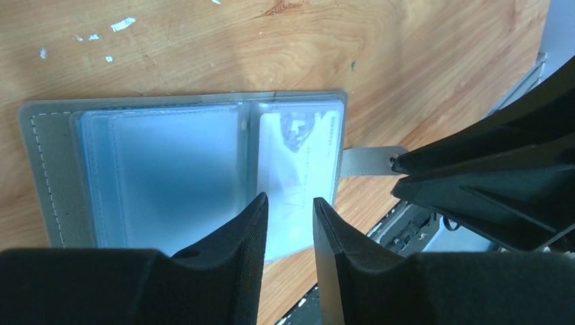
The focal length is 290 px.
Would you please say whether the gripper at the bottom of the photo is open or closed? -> Open
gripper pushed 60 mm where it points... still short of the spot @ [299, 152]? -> no
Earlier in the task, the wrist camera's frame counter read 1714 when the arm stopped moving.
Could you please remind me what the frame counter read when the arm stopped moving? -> 1714
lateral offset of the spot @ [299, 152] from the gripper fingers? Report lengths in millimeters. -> That's 4 mm to the right.
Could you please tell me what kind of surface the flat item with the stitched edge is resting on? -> A wooden surface
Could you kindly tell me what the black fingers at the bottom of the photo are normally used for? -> Gripping objects
